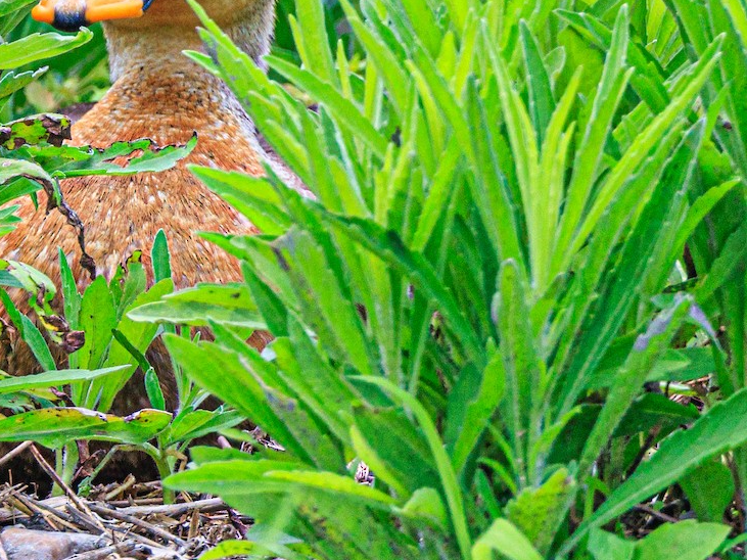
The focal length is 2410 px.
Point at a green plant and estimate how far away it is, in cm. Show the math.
Position in the image: (117, 370)
Endpoints: (71, 478), (166, 243)
Size in pixels = √((166 − 71)² + (478 − 243)²) = 253 px
Actual size ≈ 5.7 cm
Depth = focal length × actual size ÷ size in pixels = 2410 × 5.7 ÷ 253 = 54.3 cm
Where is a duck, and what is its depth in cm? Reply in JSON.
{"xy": [148, 37], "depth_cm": 72.7}
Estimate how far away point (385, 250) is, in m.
0.434
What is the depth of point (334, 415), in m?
0.441
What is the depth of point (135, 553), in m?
0.511
